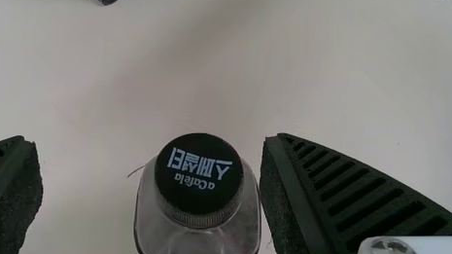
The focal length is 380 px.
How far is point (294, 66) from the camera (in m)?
0.398
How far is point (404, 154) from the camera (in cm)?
34.3
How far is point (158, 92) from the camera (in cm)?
38.6
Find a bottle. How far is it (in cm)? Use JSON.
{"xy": [198, 200], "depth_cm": 15.6}
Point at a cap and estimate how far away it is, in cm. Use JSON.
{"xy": [198, 166], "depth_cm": 16.3}
